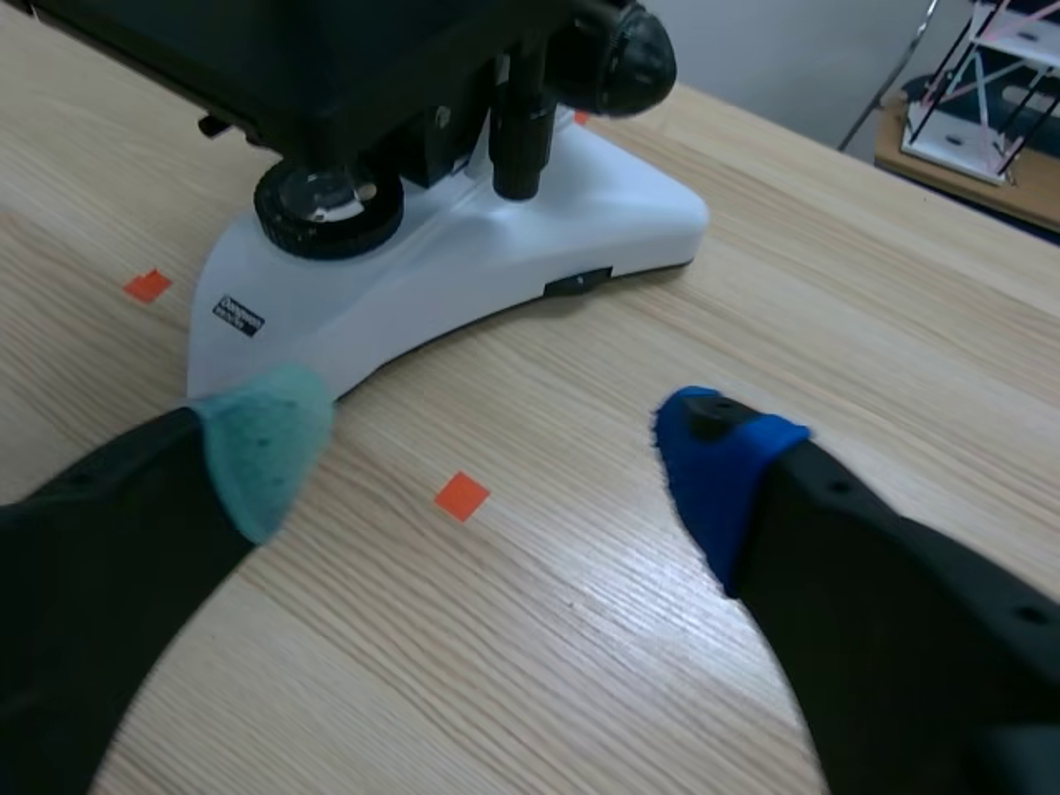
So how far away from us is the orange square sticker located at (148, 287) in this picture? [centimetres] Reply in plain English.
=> In this image, the depth of the orange square sticker located at (148, 287) is roughly 35.5 cm.
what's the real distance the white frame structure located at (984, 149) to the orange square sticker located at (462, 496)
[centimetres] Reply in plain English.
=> The 3D distance between the white frame structure located at (984, 149) and the orange square sticker located at (462, 496) comes to 108.6 cm.
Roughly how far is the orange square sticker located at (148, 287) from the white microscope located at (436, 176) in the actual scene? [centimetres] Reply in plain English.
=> Going straight from the orange square sticker located at (148, 287) to the white microscope located at (436, 176) covers 17.9 cm.
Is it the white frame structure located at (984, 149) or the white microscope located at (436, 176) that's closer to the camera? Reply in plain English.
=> From the camera's viewpoint, the closer of the white frame structure located at (984, 149) and the white microscope located at (436, 176) is the white microscope.
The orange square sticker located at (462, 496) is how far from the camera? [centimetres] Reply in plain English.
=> The distance between the lens and the orange square sticker located at (462, 496) is 30.8 cm.
